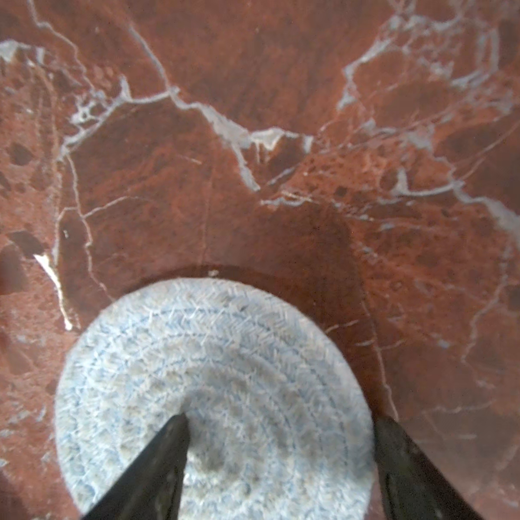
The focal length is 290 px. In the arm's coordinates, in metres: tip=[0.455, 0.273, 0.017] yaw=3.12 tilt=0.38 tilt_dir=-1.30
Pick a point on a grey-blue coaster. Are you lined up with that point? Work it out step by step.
Grey-blue coaster: at (215, 360)
Going straight down, the gripper lands at: (273, 429)
Gap right in the picture ≈ -0.018 m
Gap up in the picture ≈ 0.022 m
Picture right, in the arm's axes = (cos(yaw), sin(yaw)) = (cos(3.12), sin(3.12)) = (-1.000, 0.022)
Picture up, in the arm's axes = (-sin(yaw), cos(yaw)) = (-0.022, -1.000)
Move = gap right × picture right + gap up × picture up = -0.018 × (-1.000, 0.022) + 0.022 × (-0.022, -1.000) = (0.018, -0.022) m
Goal = tip + move = (0.455, 0.273) + (0.018, -0.022) = (0.473, 0.251) m
Distance to move = √(0.018² + (-0.022)²) = 0.028 m
Lined up (within 0.02 m)? 0.028 ≥ 0.02, so no
